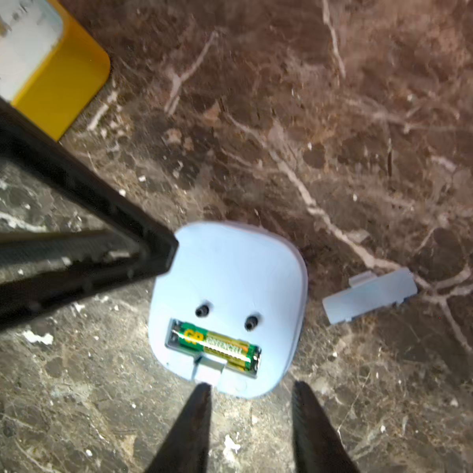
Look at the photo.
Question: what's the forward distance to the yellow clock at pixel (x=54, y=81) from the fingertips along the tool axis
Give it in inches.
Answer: approximately 6.5 in

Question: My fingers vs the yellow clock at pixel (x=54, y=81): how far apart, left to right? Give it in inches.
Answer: left by 5.8 in

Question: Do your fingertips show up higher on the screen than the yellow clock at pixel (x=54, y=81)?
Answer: no

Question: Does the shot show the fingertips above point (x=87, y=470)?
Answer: yes

